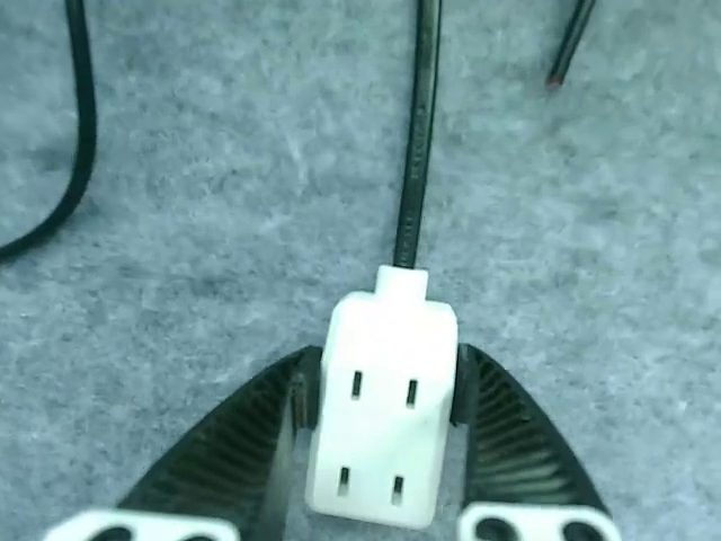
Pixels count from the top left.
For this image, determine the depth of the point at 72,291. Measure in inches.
The depth is 5.2 inches.
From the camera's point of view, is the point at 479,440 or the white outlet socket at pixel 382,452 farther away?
The farther one is the white outlet socket at pixel 382,452.
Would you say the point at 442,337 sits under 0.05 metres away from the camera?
no
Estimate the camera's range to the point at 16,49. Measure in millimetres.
Looks like 124 millimetres.
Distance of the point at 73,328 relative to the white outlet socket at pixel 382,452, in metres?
Roughly 0.087 metres in a straight line.
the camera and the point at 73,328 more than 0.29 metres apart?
no
